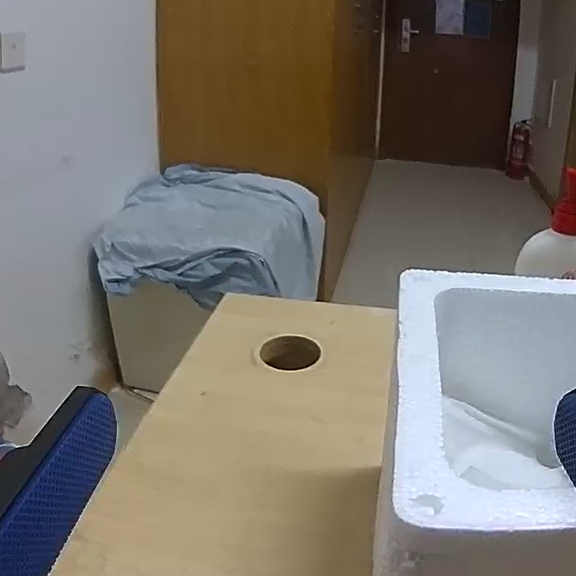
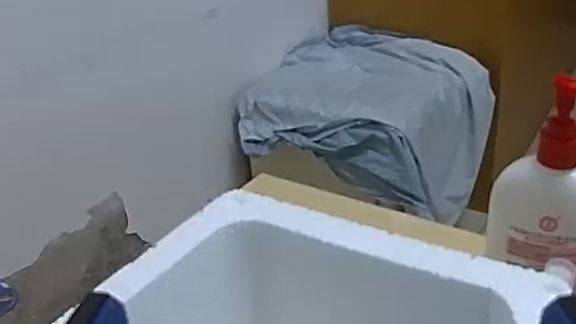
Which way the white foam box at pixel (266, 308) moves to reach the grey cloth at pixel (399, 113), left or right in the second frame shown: right.
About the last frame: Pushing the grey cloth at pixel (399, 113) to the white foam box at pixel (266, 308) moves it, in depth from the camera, closer
